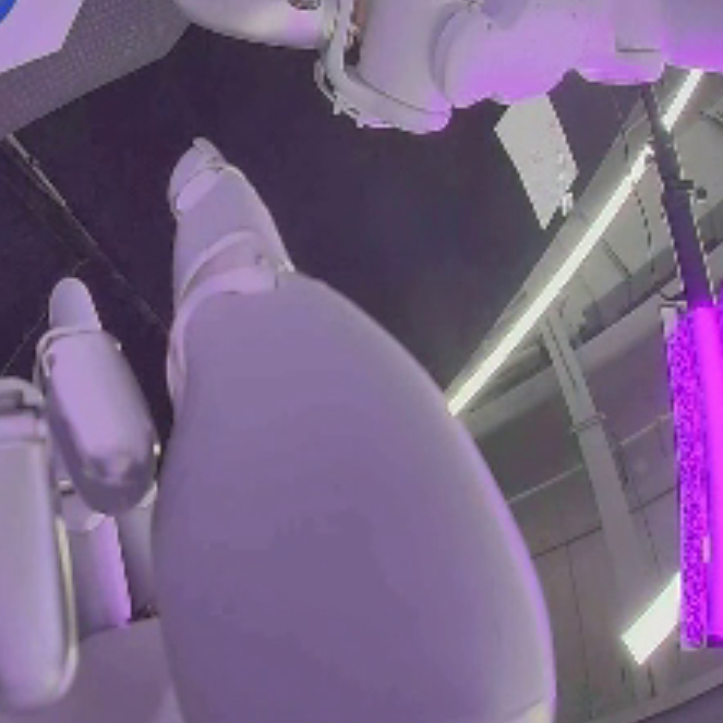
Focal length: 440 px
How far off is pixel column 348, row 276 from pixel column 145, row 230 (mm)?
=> 528
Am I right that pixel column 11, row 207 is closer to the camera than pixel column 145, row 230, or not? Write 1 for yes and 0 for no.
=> 1
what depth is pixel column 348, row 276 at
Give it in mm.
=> 1161
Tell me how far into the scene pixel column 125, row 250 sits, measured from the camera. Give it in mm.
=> 949
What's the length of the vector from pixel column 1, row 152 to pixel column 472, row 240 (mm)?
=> 1224
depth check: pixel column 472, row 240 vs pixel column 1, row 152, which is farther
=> pixel column 472, row 240
